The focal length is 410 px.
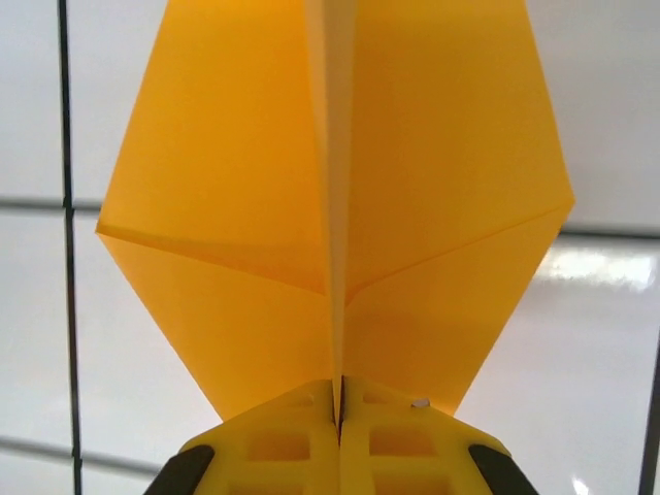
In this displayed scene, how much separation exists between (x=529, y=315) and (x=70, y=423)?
6.92 inches

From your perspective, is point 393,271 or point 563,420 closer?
point 393,271

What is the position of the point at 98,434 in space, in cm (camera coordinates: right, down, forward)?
(-9.1, 7.2, 15.9)

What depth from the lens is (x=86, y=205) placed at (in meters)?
0.149

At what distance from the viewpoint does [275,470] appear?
5.7cm

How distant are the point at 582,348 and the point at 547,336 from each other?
10 mm

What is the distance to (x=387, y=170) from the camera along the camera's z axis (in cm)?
10.4

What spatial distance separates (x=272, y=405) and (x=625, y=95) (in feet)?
0.401

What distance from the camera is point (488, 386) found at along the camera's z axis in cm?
12.7

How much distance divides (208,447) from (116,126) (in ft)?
0.407

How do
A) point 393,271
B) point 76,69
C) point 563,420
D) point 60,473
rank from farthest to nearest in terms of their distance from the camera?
1. point 60,473
2. point 76,69
3. point 563,420
4. point 393,271

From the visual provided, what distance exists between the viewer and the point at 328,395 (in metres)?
0.081

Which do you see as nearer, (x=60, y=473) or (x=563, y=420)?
(x=563, y=420)

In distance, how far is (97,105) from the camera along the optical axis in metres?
0.144

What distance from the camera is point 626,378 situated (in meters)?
0.119

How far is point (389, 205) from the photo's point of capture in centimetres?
10.4

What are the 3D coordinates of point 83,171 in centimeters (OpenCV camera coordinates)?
(-9.0, -2.9, 14.8)

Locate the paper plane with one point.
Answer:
[238,206]
